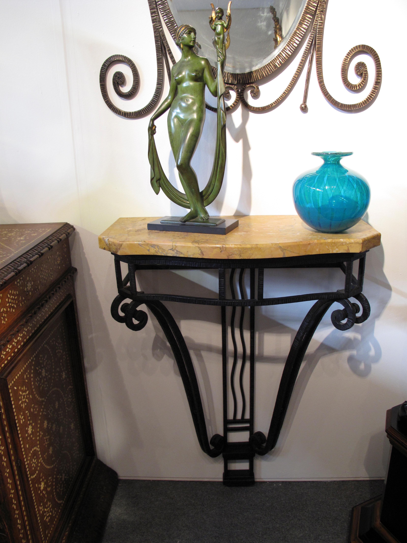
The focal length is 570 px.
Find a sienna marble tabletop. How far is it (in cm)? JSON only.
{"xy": [237, 241], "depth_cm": 178.2}
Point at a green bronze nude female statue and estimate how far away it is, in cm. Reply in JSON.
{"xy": [190, 127], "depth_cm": 181.5}
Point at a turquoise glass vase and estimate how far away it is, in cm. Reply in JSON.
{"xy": [331, 195], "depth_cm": 175.5}
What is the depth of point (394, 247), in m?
2.140
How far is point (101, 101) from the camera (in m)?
2.033
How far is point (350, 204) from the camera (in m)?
1.758
